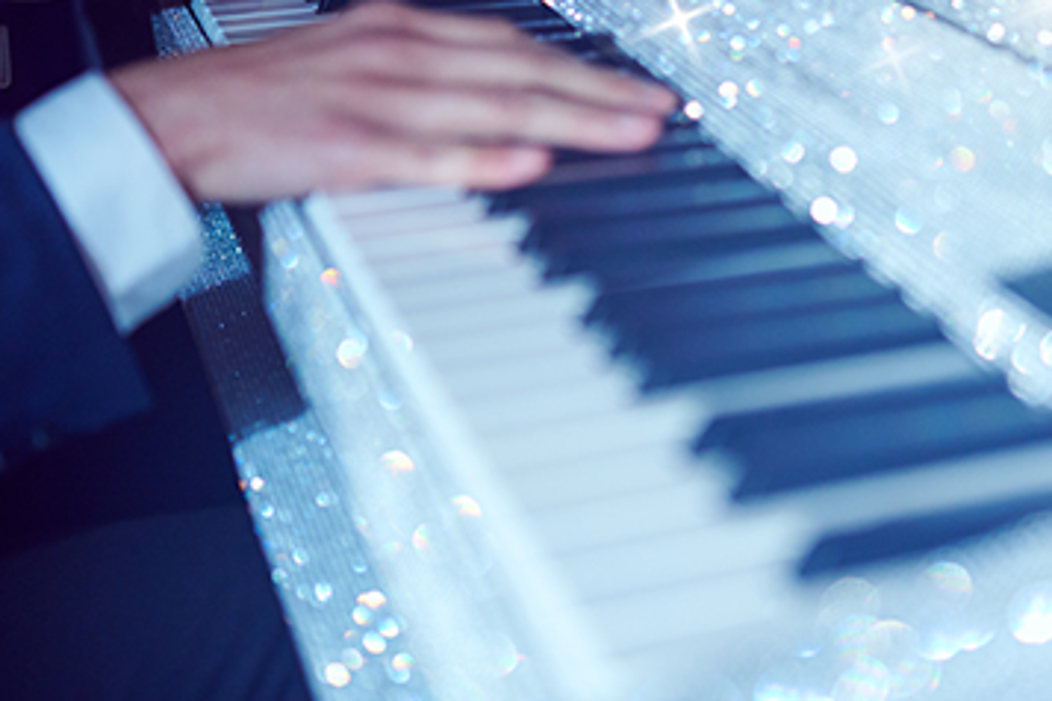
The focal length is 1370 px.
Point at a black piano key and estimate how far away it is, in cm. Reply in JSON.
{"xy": [870, 434], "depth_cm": 34.4}
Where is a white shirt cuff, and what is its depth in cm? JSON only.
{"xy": [113, 195], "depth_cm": 43.5}
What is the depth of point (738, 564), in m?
0.32
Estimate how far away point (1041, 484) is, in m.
0.33
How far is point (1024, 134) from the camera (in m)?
0.43
